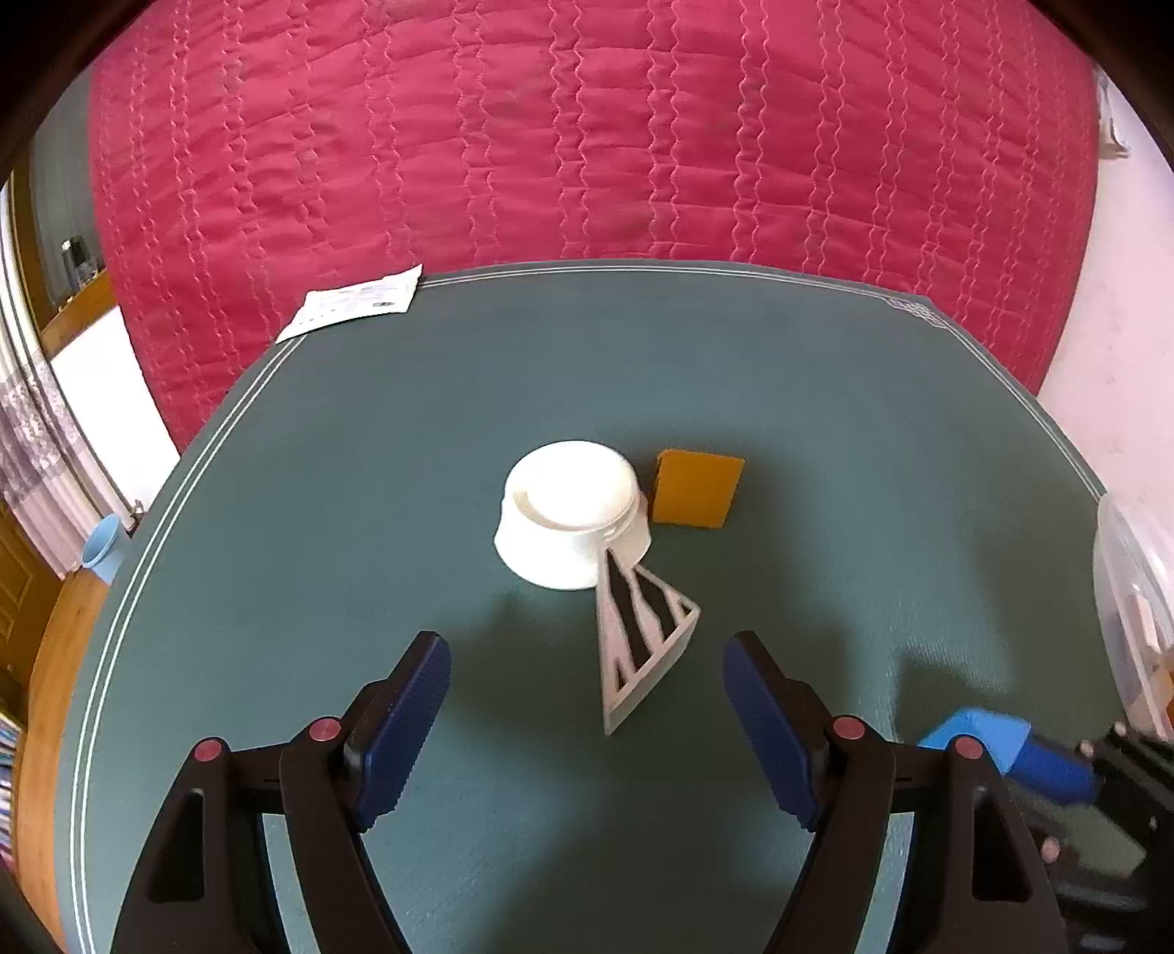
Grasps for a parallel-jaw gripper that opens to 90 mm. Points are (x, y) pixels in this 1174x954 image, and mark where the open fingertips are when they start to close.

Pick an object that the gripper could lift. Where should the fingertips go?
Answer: [[566, 656], [718, 652]]

